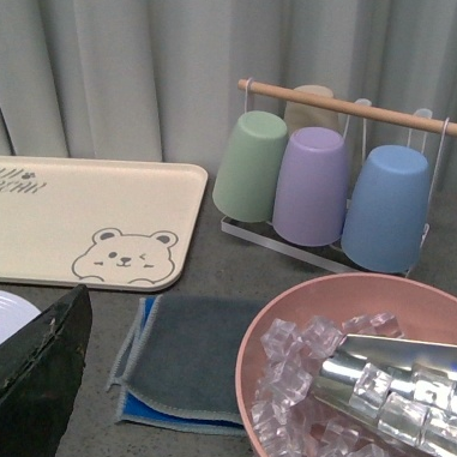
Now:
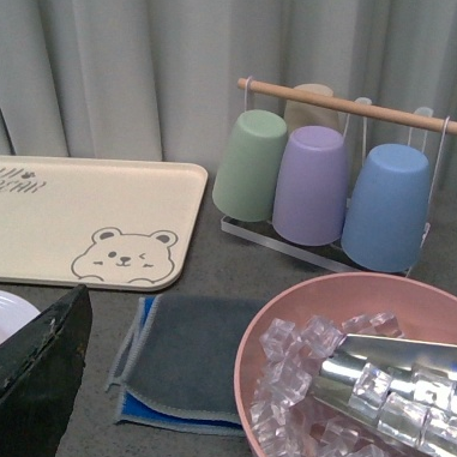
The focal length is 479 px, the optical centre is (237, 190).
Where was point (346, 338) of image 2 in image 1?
[346, 339]
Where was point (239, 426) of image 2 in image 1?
[240, 426]
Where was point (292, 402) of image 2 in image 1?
[292, 402]
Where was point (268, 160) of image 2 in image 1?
[268, 161]
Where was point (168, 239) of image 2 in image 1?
[168, 239]
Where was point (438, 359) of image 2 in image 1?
[438, 359]
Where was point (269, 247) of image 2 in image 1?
[269, 248]
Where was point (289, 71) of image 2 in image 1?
[289, 72]
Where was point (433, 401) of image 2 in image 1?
[433, 400]
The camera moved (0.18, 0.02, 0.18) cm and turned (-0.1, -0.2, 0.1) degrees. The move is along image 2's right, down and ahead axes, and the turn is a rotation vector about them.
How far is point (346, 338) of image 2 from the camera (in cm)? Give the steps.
Same point in image 1: (346, 339)
Lens distortion: small
Without the rotation = (346, 339) rotated by (0.1, 0.2, -0.1) degrees = (348, 338)
Shift in x = 348 − 346 = 2 px, too small to triangulate
Estimated depth ≈ 34.0 cm
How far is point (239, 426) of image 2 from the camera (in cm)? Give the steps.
Same point in image 1: (240, 426)
Lens distortion: small
Without the rotation = (240, 426) rotated by (0.1, 0.2, -0.1) degrees = (242, 425)
Shift in x = 242 − 239 = 3 px, too small to triangulate
Estimated depth ≈ 36.8 cm
